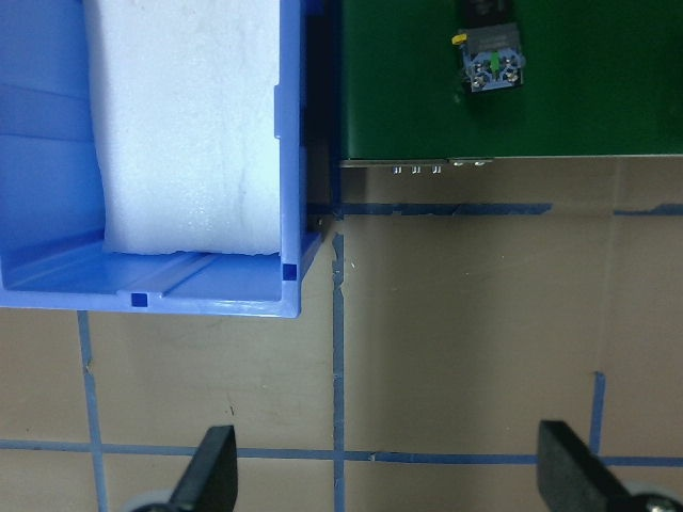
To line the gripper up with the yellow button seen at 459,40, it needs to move 62 millimeters to the right.
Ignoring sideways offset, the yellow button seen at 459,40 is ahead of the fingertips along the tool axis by 188 millimeters.
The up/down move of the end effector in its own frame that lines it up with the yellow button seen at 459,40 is 181 millimeters up.
